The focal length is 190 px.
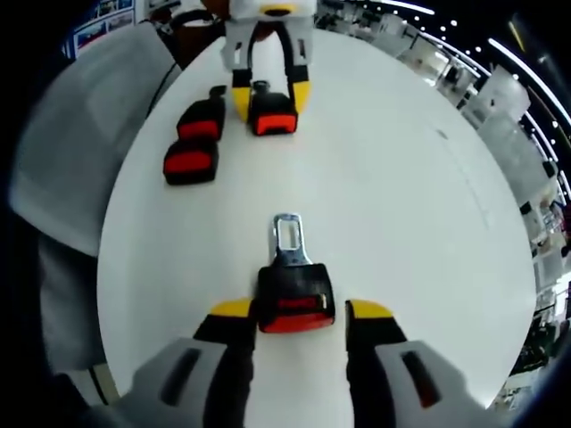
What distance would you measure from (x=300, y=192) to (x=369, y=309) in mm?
117

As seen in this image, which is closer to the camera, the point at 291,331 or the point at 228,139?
the point at 291,331

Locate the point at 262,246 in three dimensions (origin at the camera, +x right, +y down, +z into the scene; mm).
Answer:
(-22, 22, 145)

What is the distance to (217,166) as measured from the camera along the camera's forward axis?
0.168 metres

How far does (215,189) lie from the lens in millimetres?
161

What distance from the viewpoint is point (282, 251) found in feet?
0.464

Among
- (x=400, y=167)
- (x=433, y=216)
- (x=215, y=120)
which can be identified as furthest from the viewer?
(x=400, y=167)

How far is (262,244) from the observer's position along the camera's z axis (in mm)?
146

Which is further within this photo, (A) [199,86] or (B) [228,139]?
(A) [199,86]

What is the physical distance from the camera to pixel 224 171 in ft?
0.560

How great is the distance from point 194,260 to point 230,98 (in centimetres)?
23.7

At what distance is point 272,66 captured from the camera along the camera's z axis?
31.5cm

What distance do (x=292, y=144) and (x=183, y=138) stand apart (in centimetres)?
12.1

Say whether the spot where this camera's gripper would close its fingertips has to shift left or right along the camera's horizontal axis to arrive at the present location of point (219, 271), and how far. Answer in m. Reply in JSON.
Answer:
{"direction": "left", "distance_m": 0.058}

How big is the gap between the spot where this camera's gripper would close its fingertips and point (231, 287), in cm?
4.9

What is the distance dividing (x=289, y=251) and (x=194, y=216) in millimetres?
86

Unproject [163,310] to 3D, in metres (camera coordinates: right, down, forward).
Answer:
(-0.099, 0.071, 0.109)

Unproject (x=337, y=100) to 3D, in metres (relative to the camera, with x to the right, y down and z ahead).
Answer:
(0.079, -0.202, 0.269)

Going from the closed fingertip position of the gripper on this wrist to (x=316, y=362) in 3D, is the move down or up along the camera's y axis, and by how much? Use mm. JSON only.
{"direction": "down", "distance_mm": 46}

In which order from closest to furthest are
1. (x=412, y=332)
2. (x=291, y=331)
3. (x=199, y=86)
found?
(x=291, y=331)
(x=412, y=332)
(x=199, y=86)

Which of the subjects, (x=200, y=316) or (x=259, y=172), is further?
(x=259, y=172)

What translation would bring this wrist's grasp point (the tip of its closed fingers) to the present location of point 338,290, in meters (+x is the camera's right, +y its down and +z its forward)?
(0.033, -0.006, 0.013)

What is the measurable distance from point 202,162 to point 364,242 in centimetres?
15.7

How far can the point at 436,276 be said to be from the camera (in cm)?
15.5

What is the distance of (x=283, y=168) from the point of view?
182 mm

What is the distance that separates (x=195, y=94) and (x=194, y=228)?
0.247 meters

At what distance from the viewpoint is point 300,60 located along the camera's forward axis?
15.5cm
